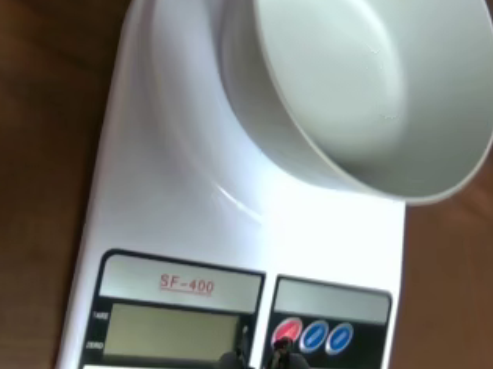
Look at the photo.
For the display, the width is 0.7 in.
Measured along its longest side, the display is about 2.0 in.
